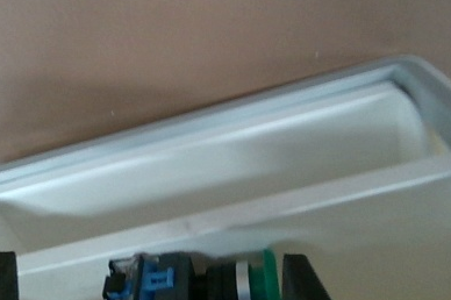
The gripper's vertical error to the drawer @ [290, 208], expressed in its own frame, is 17 mm up.
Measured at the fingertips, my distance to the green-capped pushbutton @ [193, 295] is 38 mm.
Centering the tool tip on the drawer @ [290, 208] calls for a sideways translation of 58 mm right.
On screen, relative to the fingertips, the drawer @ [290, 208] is higher.
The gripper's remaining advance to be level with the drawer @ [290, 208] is 30 mm.
